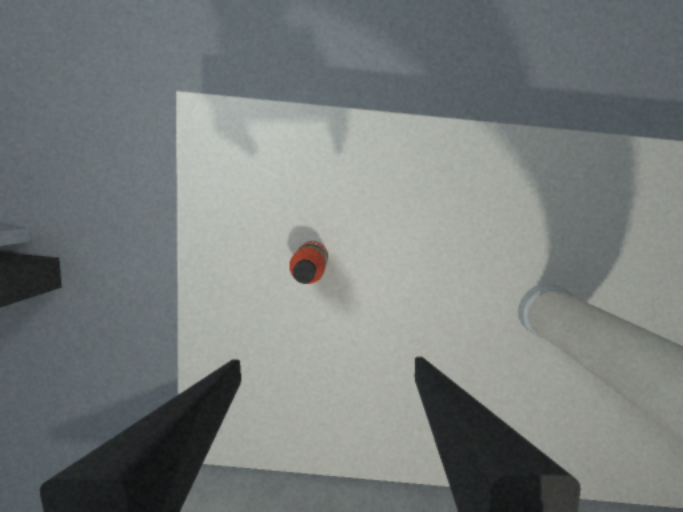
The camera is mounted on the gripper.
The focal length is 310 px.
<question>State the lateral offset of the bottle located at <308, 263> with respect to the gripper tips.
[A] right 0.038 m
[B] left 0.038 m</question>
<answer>B</answer>
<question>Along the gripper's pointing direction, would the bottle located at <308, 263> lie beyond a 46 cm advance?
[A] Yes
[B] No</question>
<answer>B</answer>
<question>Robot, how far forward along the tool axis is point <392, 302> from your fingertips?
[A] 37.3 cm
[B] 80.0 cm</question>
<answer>A</answer>
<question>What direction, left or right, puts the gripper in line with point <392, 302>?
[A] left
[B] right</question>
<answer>B</answer>
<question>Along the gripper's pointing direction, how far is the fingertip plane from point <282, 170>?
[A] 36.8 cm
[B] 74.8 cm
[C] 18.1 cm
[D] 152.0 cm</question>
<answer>A</answer>
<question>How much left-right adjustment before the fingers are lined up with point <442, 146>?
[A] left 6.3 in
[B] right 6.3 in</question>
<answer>B</answer>
